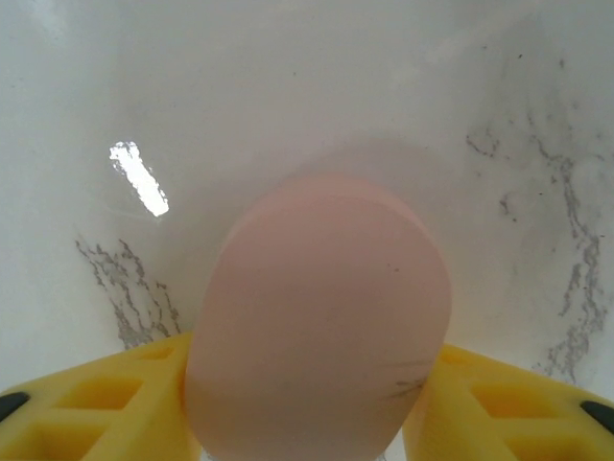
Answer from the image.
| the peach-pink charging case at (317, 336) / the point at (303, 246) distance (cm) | 1.5 |
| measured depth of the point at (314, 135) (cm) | 7.9 |
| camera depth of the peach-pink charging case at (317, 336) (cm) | 6.5 |
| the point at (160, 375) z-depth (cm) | 6.8 |
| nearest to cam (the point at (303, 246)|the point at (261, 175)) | point at (303, 246) |
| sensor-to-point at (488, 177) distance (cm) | 8.2 |
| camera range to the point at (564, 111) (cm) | 7.8 |
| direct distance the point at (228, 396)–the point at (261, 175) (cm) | 4.2 |
